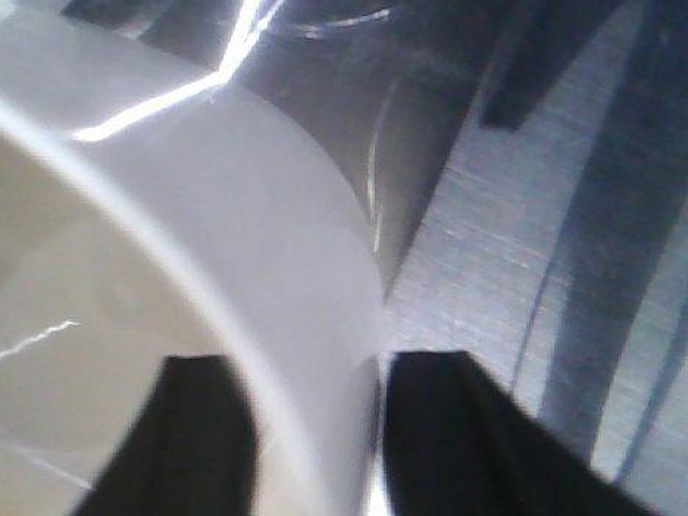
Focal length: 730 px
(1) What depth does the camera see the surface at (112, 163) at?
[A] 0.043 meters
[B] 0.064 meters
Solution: [B] 0.064 meters
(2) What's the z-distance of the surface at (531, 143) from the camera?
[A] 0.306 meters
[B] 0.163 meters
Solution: [B] 0.163 meters
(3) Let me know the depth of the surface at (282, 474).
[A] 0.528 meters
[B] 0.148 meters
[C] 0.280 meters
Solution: [B] 0.148 meters
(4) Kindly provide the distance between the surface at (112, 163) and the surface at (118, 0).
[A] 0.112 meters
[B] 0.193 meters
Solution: [A] 0.112 meters
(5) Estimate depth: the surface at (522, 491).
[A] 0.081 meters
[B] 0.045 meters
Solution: [A] 0.081 meters
